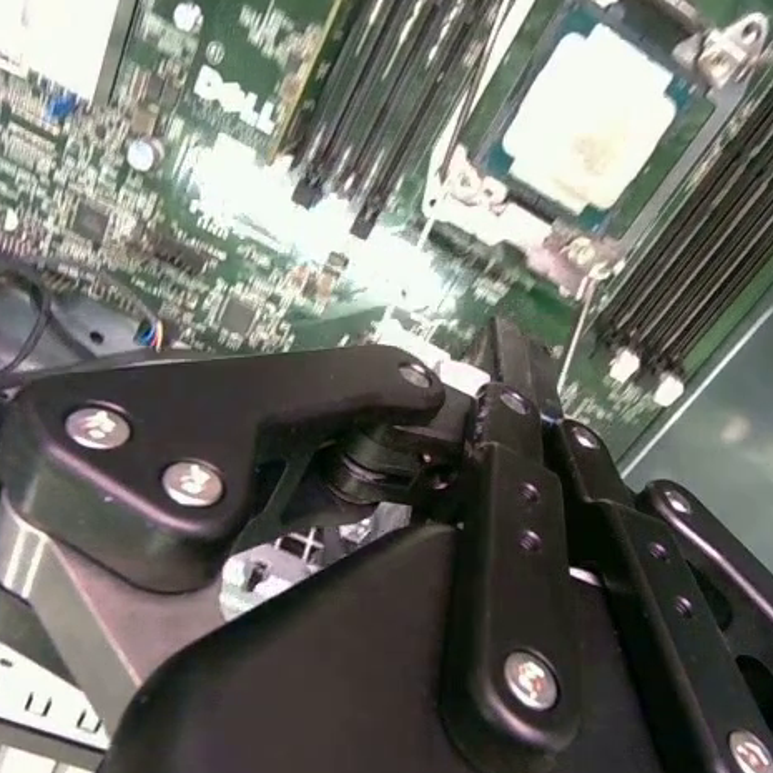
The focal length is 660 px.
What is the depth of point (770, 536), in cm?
19.2
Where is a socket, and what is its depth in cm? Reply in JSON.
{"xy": [469, 178], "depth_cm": 21.9}
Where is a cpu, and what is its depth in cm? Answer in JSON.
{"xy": [590, 127], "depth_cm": 20.8}
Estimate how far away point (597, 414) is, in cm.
27.1
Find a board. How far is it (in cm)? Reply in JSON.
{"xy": [182, 216], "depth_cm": 23.2}
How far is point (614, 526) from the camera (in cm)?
9.7
